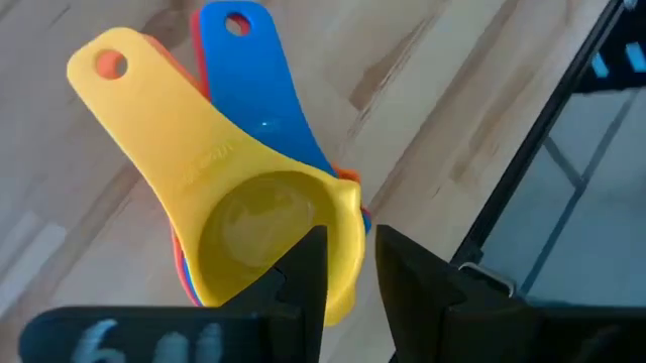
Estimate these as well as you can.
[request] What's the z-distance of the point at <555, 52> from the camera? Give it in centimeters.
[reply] 28.3 cm
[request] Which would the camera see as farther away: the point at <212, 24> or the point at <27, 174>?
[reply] the point at <27, 174>
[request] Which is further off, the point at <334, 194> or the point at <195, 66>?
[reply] the point at <195, 66>
